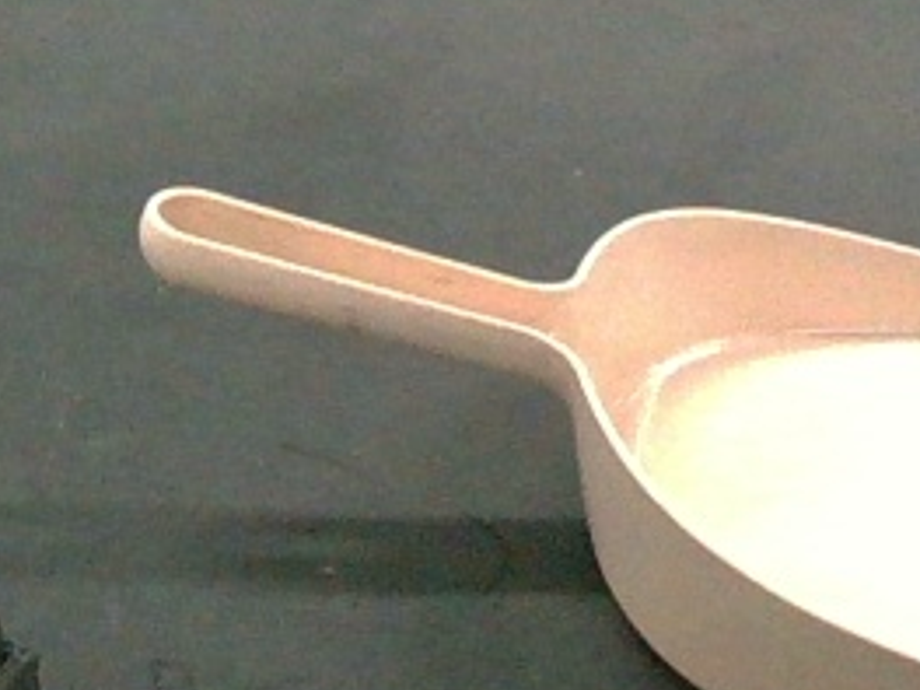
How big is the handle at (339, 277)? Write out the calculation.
Real size: about 11.8 cm
Edges: (140, 223), (552, 335)
Size in pixels = sqrt((552 - 140)^2 + (335 - 223)^2) = 427 px
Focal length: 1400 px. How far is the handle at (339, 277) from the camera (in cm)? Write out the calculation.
Depth = focal length * real size / size in pixels = 1400 * 11.8 / 427 = 38.7 cm
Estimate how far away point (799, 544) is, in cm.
40.7
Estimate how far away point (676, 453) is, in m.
0.443
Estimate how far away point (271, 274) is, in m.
0.393
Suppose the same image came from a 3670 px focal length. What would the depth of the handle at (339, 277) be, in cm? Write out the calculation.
Depth = focal length * real size / size in pixels = 3670 * 11.8 / 427 = 101.4 cm
